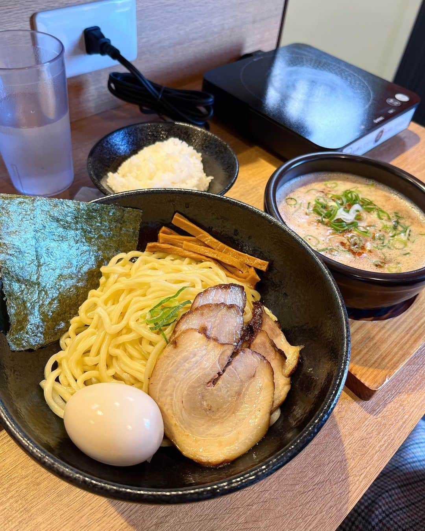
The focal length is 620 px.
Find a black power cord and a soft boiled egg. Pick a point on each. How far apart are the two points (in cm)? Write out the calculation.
Black power cord: at (147, 89), depth ≈ 58.8 cm
Soft boiled egg: at (114, 423), depth ≈ 32.8 cm
Gap in the image plane ≈ 25.1 cm
Depth gap = 58.8 - 32.8 = 26.0 cm
Distance = √(gap in the image plane² + depth gap²) = √(25.1² + 26.0²) = 36.1 cm
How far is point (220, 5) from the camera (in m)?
0.67
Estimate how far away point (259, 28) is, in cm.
75.6
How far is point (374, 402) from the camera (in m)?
0.43
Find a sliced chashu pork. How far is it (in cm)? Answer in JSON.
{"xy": [212, 397], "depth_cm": 35.7}
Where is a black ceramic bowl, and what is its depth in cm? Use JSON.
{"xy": [160, 132], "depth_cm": 57.9}
